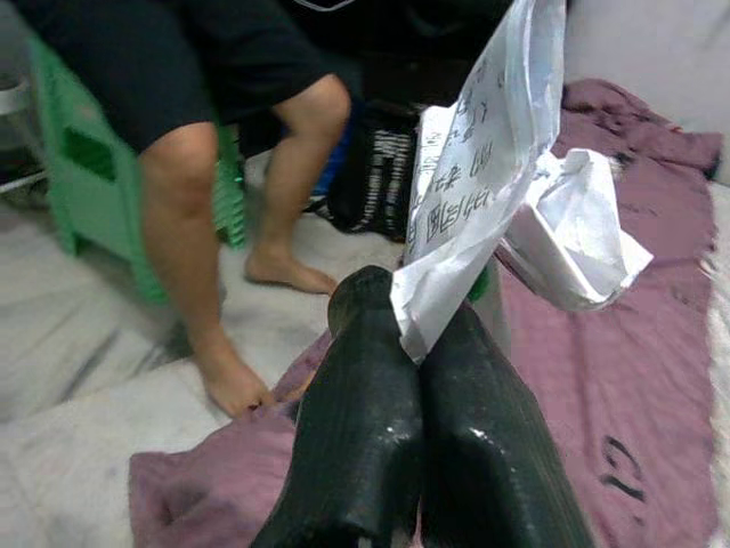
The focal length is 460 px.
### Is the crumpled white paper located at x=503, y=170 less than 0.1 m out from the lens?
yep

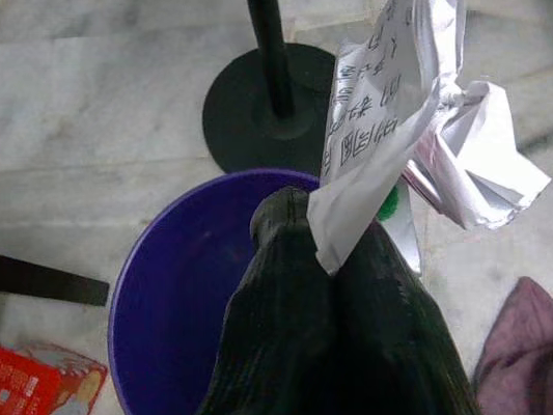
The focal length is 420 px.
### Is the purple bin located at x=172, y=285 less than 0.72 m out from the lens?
yep

